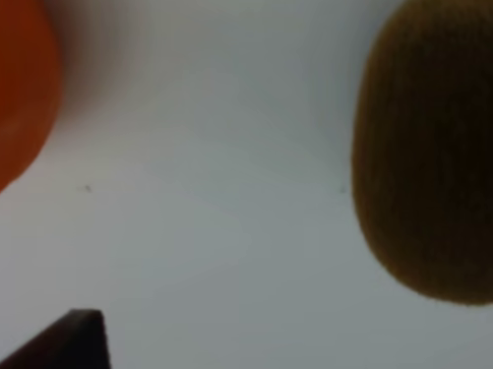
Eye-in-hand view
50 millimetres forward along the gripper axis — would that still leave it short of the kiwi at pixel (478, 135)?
no

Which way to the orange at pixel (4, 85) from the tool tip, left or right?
left

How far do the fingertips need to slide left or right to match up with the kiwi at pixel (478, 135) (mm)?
right: 33 millimetres

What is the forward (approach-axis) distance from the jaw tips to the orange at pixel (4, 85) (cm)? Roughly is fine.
4 centimetres

